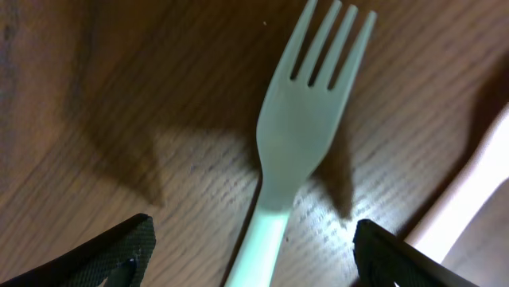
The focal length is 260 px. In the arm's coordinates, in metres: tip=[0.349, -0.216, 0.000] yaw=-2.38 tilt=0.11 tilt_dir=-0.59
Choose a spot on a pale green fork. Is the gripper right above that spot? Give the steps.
Pale green fork: at (303, 108)
Spot straight below the gripper: (252, 219)
Error right in the picture ≈ 0.017 m
Error up in the picture ≈ 0.046 m
Picture right, in the arm's axes = (cos(yaw), sin(yaw)) = (cos(-2.38), sin(-2.38)) = (-0.724, -0.690)
Picture up, in the arm's axes = (-sin(yaw), cos(yaw)) = (0.690, -0.724)
Move = error right · picture right + error up · picture up = 0.017 · (-0.724, -0.690) + 0.046 · (0.690, -0.724) = (0.019, -0.045) m
New position = tip + move = (0.349, -0.216) + (0.019, -0.045) = (0.368, -0.261) m
Distance to move = √(0.019² + (-0.045)²) = 0.049 m
Lined up (within 0.02 m)? 0.049 ≥ 0.02, so no
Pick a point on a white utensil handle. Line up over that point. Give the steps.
White utensil handle: at (435, 234)
Spot straight below the gripper: (252, 219)
Error right in the picture ≈ 0.074 m
Error up in the picture ≈ -0.005 m
Picture right, in the arm's axes = (cos(yaw), sin(yaw)) = (cos(-2.38), sin(-2.38)) = (-0.724, -0.690)
Picture up, in the arm's axes = (-sin(yaw), cos(yaw)) = (0.690, -0.724)
Move = error right · picture right + error up · picture up = 0.074 · (-0.724, -0.690) + (-0.005) · (0.690, -0.724) = (-0.057, -0.047) m
New position = tip + move = (0.349, -0.216) + (-0.057, -0.047) = (0.292, -0.263) m
Distance to move = √((-0.057)² + (-0.047)²) = 0.074 m
Lined up before the move (within 0.02 m)? 0.074 ≥ 0.02, so no
